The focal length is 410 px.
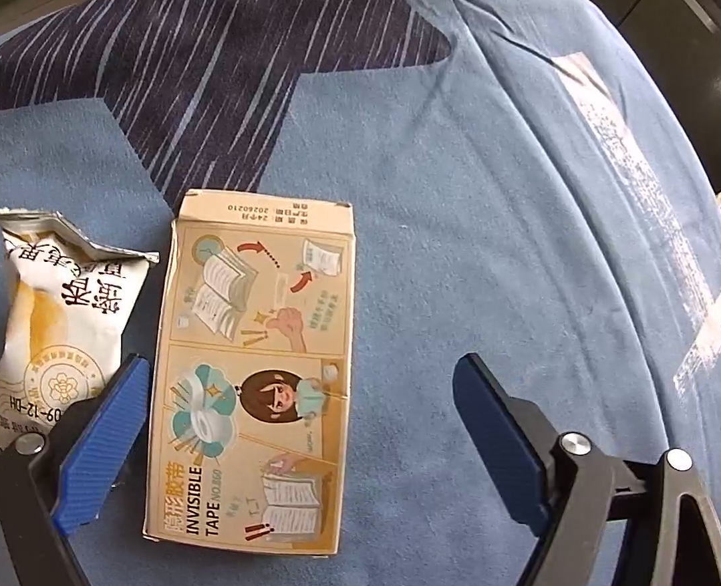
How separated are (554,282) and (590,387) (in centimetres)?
4.8

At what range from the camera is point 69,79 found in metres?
0.116

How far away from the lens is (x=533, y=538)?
0.437ft

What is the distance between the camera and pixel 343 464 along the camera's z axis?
0.112 m

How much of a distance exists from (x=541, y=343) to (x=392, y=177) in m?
0.087

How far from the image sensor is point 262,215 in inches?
4.80

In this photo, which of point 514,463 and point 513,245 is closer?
point 514,463

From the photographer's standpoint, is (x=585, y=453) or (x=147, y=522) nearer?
(x=585, y=453)

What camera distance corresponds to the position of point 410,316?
0.462 ft

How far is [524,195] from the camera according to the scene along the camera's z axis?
0.537 feet

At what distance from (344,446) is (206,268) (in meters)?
0.066

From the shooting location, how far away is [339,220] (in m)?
0.128

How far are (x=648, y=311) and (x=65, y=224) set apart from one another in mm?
243

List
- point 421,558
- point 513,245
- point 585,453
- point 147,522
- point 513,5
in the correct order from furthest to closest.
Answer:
point 513,5
point 513,245
point 421,558
point 147,522
point 585,453

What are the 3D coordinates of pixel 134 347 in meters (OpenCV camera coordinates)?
(-0.071, 0.019, 0.117)

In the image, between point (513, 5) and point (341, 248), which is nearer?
point (341, 248)

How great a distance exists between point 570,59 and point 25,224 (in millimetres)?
274

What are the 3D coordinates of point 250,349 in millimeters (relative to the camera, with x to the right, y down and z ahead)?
(-31, 16, 113)

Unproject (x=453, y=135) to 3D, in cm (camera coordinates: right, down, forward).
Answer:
(4.1, -6.5, 16.1)

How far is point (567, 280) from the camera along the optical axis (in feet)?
0.525

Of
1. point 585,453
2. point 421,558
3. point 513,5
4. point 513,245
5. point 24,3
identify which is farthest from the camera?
point 24,3

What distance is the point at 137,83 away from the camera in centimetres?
12.8

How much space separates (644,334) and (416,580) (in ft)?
0.486
